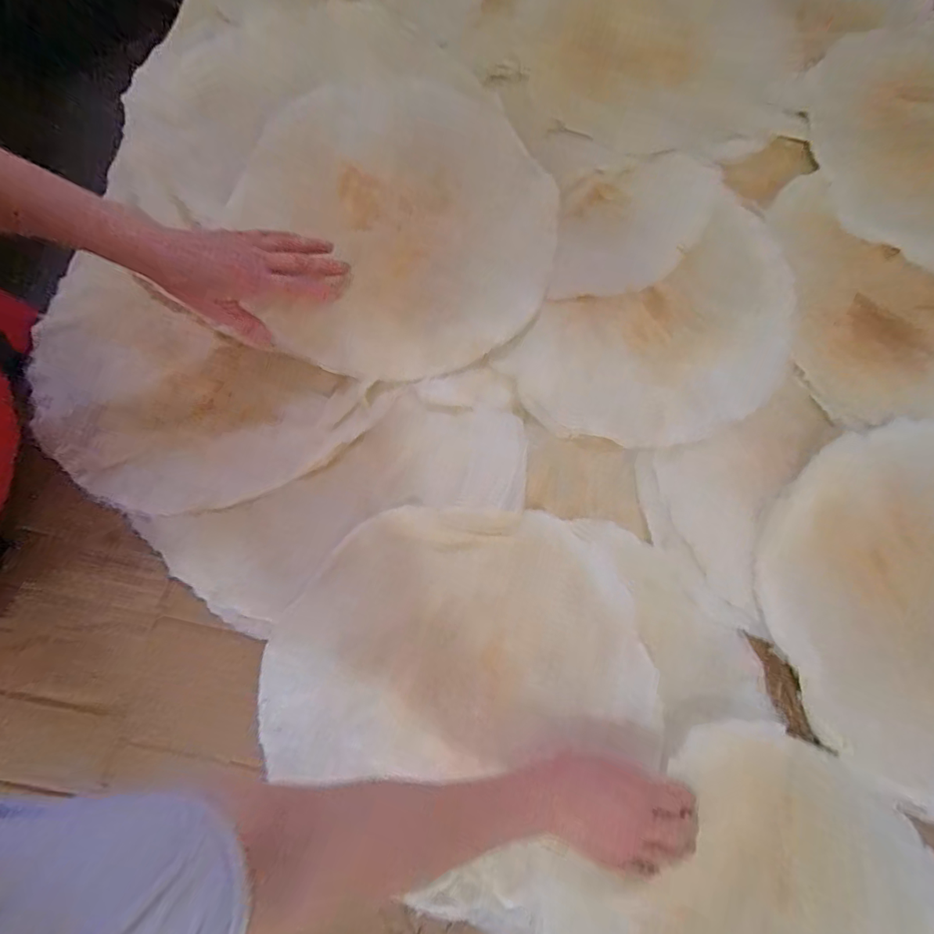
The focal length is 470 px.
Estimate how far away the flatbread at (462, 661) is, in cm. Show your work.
Edges: (258, 681), (658, 678)
True span ≈ 37.8 cm
Span in pixels = √((658 − 258)² + (681 − 678)²) = 400 px
Depth = focal length × true span ÷ span in pixels = 470 × 37.8 ÷ 400 = 44.4 cm
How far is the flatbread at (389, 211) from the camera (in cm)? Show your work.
Edges: (224, 220), (559, 220)
True span ≈ 35.1 cm
Span in pixels = 559 − 224 = 335 px
Depth = focal length × true span ÷ span in pixels = 470 × 35.1 ÷ 335 = 49.2 cm
